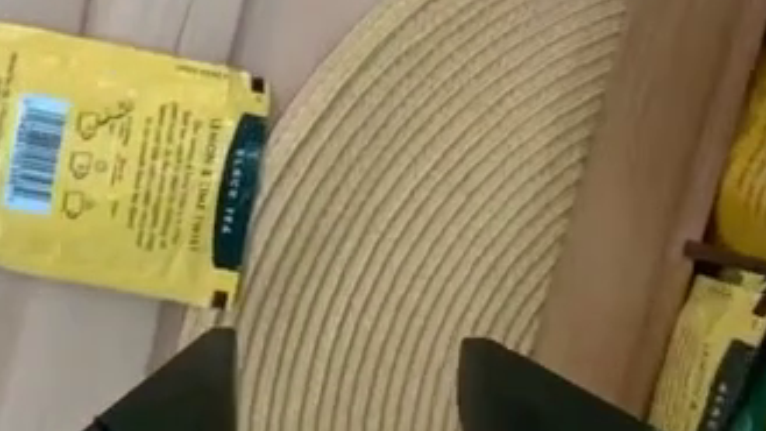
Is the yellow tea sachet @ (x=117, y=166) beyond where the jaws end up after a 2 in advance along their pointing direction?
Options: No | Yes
Yes
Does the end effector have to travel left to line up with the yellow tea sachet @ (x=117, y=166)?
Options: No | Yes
Yes
